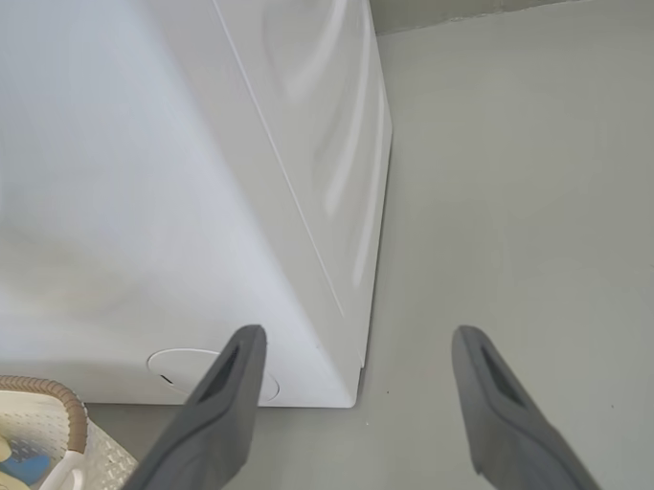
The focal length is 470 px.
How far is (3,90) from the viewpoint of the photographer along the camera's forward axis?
0.186m

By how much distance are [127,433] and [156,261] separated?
0.277m

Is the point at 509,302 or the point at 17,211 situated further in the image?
the point at 509,302

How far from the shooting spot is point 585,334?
384mm

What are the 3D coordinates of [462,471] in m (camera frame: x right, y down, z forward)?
(0.103, 0.169, 0.341)

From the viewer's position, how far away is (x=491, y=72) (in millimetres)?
667

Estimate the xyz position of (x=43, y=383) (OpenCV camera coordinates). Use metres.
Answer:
(-0.203, 0.100, 0.340)

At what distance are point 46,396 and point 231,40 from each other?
0.288 meters

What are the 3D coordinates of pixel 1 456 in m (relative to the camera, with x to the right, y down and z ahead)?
(-0.276, 0.180, 0.397)

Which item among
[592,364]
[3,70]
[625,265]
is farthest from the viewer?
[625,265]

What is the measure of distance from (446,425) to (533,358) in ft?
0.306

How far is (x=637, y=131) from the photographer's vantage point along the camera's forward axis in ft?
1.700

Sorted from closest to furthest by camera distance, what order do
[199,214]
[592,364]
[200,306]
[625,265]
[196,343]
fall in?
1. [199,214]
2. [200,306]
3. [196,343]
4. [592,364]
5. [625,265]

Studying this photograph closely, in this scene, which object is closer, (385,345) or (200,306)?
(200,306)

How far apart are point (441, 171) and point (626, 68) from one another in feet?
0.950

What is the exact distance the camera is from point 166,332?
31.8cm

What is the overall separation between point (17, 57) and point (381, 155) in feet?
1.354

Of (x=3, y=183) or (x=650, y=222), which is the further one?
(x=650, y=222)

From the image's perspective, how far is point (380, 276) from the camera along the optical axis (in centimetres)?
48.6

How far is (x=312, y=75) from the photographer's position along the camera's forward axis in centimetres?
31.7

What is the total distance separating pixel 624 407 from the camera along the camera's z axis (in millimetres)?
338

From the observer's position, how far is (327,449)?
0.383m

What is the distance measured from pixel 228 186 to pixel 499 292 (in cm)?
31.3
